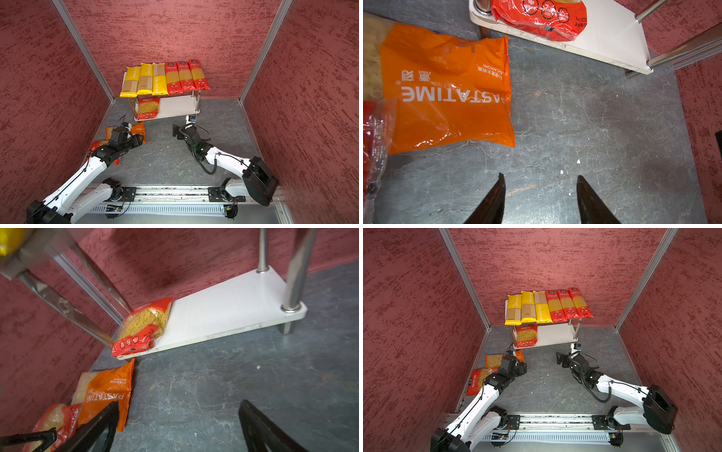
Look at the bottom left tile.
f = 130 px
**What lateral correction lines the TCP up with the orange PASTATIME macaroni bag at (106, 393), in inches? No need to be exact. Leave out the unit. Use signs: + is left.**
8

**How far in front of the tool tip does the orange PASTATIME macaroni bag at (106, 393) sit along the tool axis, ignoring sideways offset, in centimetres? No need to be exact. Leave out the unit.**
19

